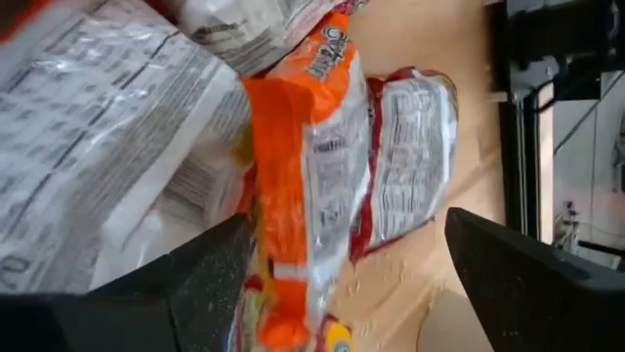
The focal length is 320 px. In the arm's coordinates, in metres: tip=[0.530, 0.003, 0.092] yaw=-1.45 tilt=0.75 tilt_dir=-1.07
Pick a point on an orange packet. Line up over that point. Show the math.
Orange packet: pixel (292, 196)
Where the gripper would land: (298, 218)
Offset right in the image ≈ -0.002 m
Offset up in the image ≈ 0.009 m
Image right, in the arm's axes = (cos(yaw), sin(yaw)) = (cos(-1.45), sin(-1.45)) = (0.121, -0.993)
Image up, in the arm's axes = (-sin(yaw), cos(yaw)) = (0.993, 0.121)
Move = offset right × image right + offset up × image up = -0.002 × (0.121, -0.993) + 0.009 × (0.993, 0.121) = (0.009, 0.003) m
New position = tip + move = (0.530, 0.003) + (0.009, 0.003) = (0.539, 0.006) m
Distance to move = √(0.009² + 0.003²) = 0.009 m
Lined up already (within 0.02 m)? 0.009 < 0.02, so yes
